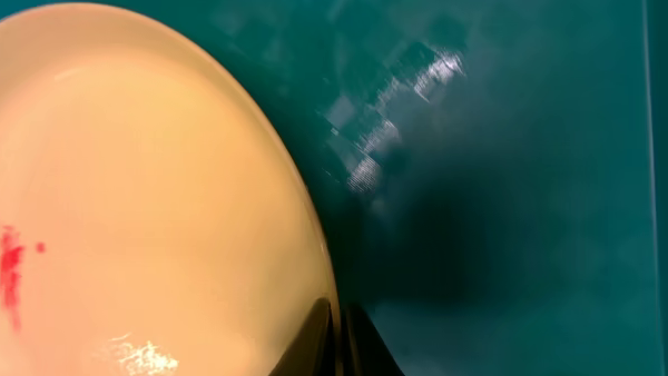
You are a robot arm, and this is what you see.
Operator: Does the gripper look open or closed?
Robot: The dark fingertips at the bottom edge look nearly closed, with the plate's rim between them.
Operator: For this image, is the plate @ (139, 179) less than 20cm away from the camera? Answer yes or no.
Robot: yes
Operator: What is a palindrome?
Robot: A palindrome is a word or phrase that reads the same forwards and backwards, such as "level".
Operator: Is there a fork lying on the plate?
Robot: No, no fork is visible.
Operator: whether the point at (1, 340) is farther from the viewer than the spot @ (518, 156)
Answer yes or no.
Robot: yes
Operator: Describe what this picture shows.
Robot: A pale, cream-coloured plate with a red mark on it sits on a shiny dark teal surface, with the dark tips of a gripper at its rim.
